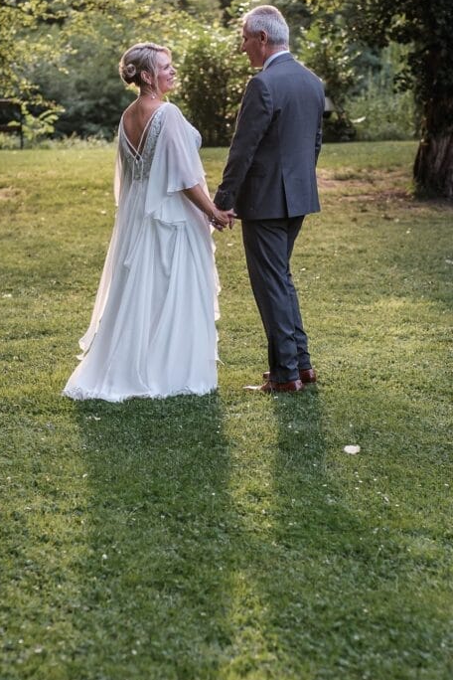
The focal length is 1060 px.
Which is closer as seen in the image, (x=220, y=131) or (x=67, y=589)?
(x=67, y=589)

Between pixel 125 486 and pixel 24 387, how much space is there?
5.62 feet

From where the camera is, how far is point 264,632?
3758mm

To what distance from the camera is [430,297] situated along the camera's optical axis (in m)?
8.83

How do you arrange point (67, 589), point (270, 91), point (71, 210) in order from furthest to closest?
point (71, 210) > point (270, 91) > point (67, 589)

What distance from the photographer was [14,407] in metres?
6.16

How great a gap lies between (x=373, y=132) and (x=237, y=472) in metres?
16.9

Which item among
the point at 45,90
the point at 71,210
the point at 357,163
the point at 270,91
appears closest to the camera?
the point at 270,91

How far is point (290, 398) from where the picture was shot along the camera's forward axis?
6354 mm

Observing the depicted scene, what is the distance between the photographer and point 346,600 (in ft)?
13.0

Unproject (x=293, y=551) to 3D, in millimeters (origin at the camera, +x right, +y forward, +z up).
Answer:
(273, 4383, -861)

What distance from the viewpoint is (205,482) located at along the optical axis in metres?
5.09

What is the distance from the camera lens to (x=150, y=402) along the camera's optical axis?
6200mm

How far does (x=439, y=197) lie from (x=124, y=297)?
818 cm

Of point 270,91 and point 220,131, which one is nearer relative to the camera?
point 270,91

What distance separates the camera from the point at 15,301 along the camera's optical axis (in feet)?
28.8

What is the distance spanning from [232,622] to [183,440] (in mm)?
1894

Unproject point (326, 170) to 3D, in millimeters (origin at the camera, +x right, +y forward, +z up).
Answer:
(1487, 15719, 2522)

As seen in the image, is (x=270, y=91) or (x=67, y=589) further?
(x=270, y=91)

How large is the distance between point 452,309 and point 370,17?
21.0ft

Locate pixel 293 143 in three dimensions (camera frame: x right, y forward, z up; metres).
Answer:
(0.39, 6.08, 1.13)

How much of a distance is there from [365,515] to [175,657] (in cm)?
142

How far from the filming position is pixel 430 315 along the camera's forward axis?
8266 mm
